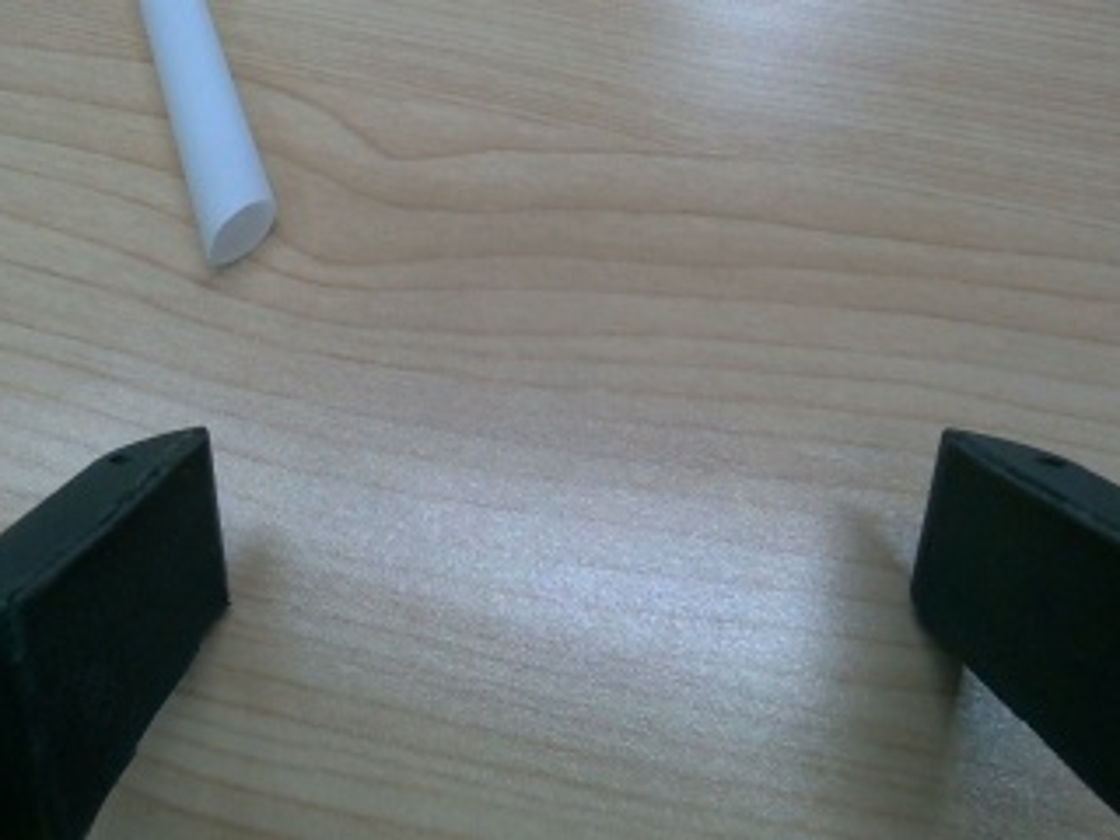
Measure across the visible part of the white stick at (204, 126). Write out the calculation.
True size ≈ 1.1 cm
Edges: (177, 134), (241, 117)
Size in the image = √((241 - 177)² + (134 - 117)²) = 66 px
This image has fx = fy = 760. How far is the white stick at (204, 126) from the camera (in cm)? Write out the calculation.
Depth = focal length · true size / size in the image = 760 · 1.1 / 66 = 12.7 cm
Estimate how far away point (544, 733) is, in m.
0.091
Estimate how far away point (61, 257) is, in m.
0.124
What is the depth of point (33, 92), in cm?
14.2
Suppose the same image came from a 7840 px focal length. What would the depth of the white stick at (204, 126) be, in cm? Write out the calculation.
Depth = focal length · true size / size in the image = 7840 · 1.1 / 66 = 130.7 cm
